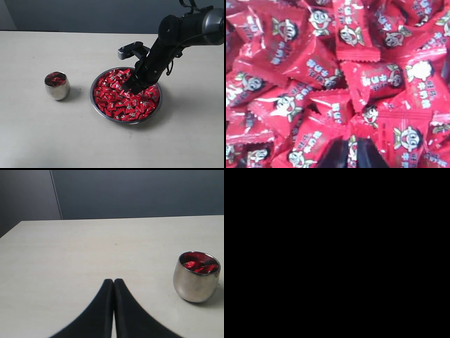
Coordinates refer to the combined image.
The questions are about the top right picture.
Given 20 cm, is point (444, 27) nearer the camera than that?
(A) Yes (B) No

A

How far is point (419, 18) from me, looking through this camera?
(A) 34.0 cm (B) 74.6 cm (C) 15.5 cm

C

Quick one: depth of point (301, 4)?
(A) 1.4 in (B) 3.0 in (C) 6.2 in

C

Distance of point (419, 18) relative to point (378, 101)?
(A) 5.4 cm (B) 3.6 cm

A

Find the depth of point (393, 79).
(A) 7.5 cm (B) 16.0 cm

B

